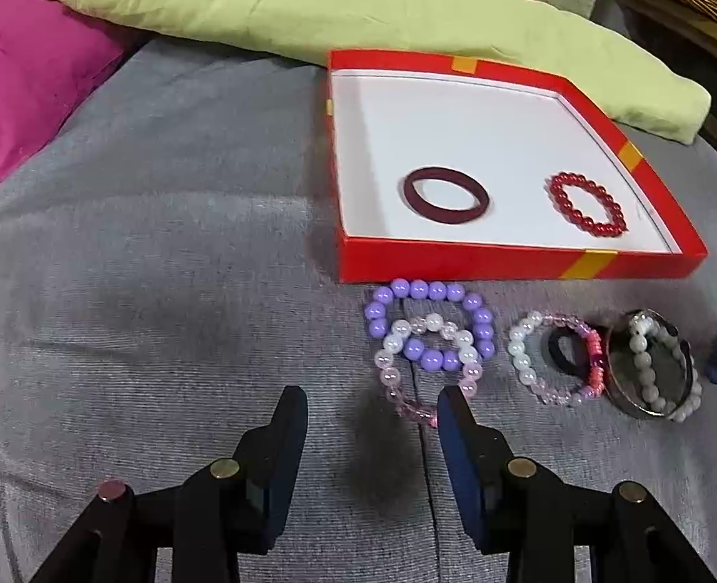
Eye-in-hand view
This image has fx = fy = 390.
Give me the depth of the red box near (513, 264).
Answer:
About 18.2cm
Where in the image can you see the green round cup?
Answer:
Not in this picture
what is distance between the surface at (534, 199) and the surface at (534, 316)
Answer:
About 10.0cm
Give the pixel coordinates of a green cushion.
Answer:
(344, 5)
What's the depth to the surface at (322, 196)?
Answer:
About 22.6cm
